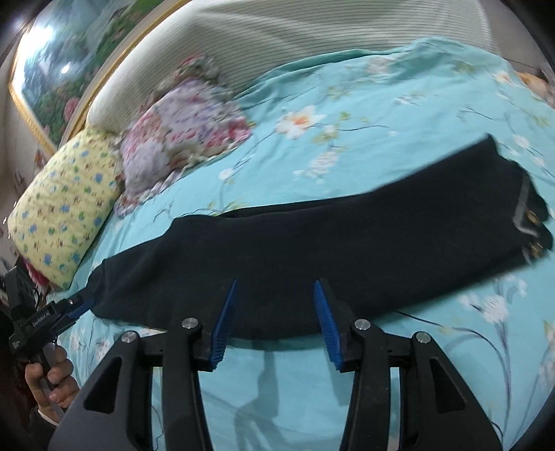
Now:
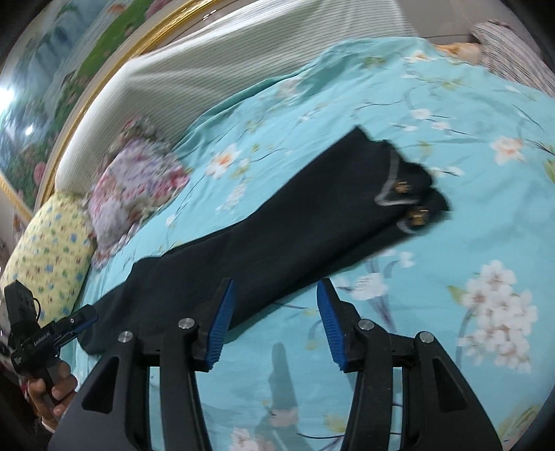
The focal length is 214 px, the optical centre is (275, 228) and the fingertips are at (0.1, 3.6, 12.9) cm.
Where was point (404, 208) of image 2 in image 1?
[530, 238]
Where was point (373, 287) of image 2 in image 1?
[498, 310]
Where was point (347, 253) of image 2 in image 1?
[487, 269]
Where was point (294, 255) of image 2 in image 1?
[436, 258]
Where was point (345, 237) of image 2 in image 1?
[488, 252]
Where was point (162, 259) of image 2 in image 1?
[220, 222]
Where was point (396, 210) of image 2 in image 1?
[526, 238]
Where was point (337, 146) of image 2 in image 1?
[474, 148]
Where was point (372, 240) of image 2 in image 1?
[505, 262]
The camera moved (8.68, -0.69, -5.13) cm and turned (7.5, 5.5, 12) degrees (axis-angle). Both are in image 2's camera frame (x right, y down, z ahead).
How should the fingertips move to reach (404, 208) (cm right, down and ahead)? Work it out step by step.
In image 1: (530, 238)
Lens distortion: too large to triangulate
Estimated depth ~ 13.6 cm
Right of the camera ~ 9.5 cm
Down from the camera ~ -1.5 cm
From the fingertips = (right, down, depth) - fingertips = (9.5, -1.5, 13.6) - (0.1, 3.6, 12.9) = (9.4, -5.1, 0.7) cm
Would closing now pinch that exact spot? no
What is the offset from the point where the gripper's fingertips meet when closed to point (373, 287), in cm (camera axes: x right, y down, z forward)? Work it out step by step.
In image 1: (498, 310)
Lens distortion: too large to triangulate
Estimated depth ~ 13.4 cm
Right of the camera ~ 6.8 cm
Down from the camera ~ 4.1 cm
From the fingertips = (right, down, depth) - fingertips = (6.8, 4.1, 13.4) - (0.1, 3.6, 12.9) = (6.7, 0.5, 0.5) cm
Would closing now pinch that exact spot? no
